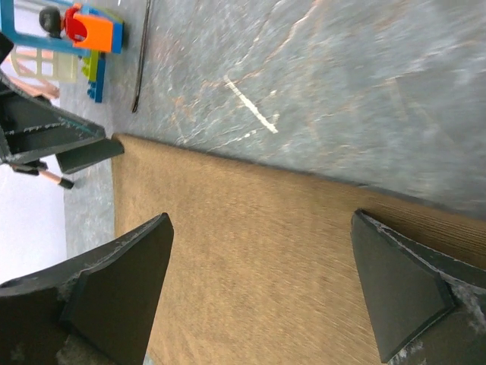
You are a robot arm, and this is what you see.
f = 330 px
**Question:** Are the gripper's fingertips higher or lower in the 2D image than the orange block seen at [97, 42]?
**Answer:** In the 2D image, the gripper's fingertips appear lower than the orange block seen at [97, 42].

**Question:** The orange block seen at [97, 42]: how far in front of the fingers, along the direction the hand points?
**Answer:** 27.3 cm more.

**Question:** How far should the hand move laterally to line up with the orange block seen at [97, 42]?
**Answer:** 18.7 cm left or so.

